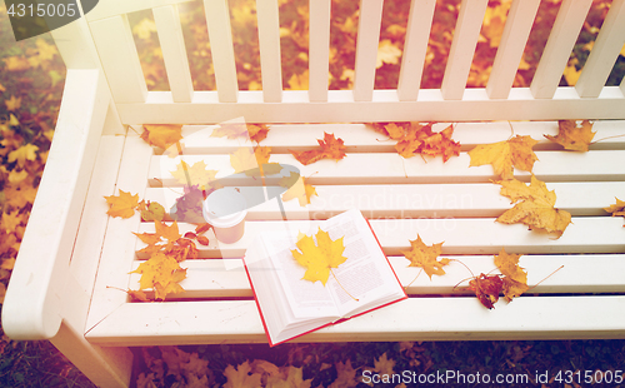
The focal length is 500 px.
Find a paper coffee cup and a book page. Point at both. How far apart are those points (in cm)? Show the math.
Paper coffee cup: pixel (226, 214), depth ≈ 95.8 cm
Book page: pixel (359, 265), depth ≈ 98.0 cm
Offset across the image ≈ 27.5 cm
Depth offset = 98.0 − 95.8 = 2.2 cm
Straight-line distance = √(offset across the image² + depth offset²) = √(27.5² + 2.2²) = 27.6 cm
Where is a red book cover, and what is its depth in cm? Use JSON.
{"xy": [329, 323], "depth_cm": 92.4}
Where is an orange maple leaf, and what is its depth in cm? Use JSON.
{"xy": [533, 207], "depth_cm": 105.3}
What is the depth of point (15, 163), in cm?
146.5
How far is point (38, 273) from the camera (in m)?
0.816
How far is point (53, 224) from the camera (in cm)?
86.0
